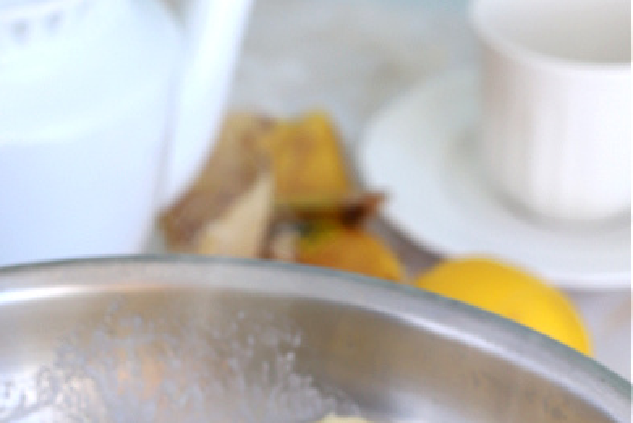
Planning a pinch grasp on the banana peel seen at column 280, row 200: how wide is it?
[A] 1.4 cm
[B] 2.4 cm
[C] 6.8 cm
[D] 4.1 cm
C
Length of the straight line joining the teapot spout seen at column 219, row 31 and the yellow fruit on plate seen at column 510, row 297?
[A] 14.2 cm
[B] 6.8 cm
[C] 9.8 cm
A
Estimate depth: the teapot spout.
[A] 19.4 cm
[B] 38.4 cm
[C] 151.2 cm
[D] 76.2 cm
D
